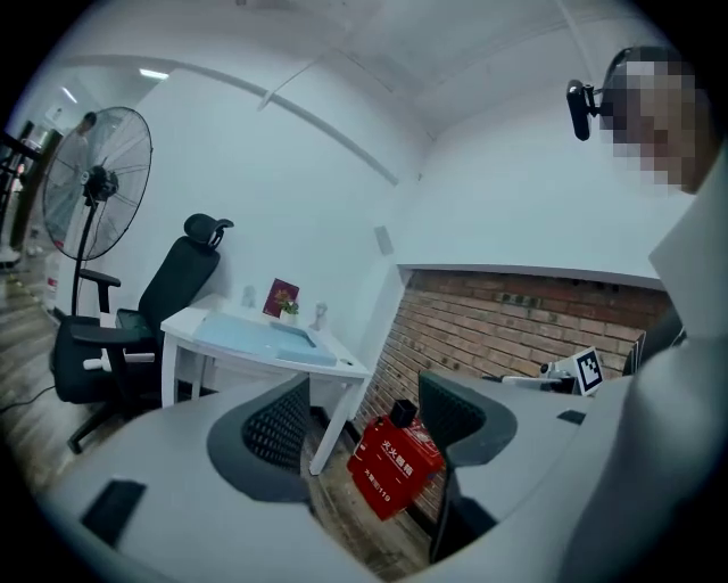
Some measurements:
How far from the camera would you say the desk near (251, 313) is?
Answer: Close to 826 mm.
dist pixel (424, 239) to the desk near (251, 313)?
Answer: About 1158 mm.
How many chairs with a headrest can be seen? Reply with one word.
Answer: One
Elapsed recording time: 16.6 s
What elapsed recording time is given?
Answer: 16.6 s
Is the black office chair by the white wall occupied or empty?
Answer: The black office chair is empty of people.
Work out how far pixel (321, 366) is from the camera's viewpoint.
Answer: Approximately 600 mm.
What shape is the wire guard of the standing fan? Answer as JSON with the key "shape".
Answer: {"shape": "round"}
